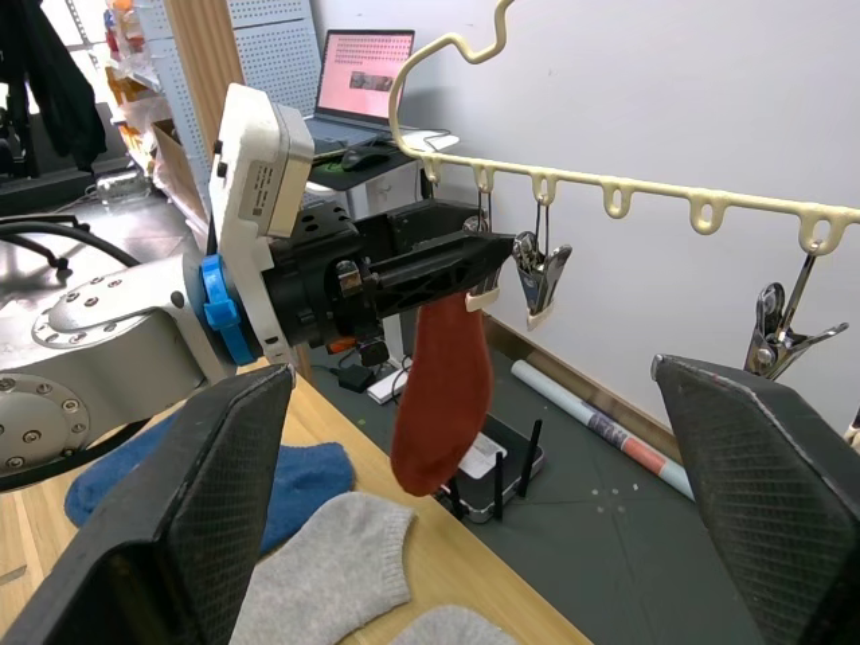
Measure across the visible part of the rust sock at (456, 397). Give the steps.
Physical span: about 5.6 cm
Edges: (405, 387), (490, 405)
Span in pixels = sqrt((490 - 405)^2 + (405 - 387)^2) = 87 px
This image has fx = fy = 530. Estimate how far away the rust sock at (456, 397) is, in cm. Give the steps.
Distance = focal length * physical span / span in pixels = 530 * 5.6 / 87 = 34.1 cm
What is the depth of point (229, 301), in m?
0.213
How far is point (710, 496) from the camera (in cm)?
8.6
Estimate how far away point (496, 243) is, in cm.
23.8
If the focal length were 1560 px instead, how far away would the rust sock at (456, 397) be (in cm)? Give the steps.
Distance = focal length * physical span / span in pixels = 1560 * 5.6 / 87 = 100.4 cm
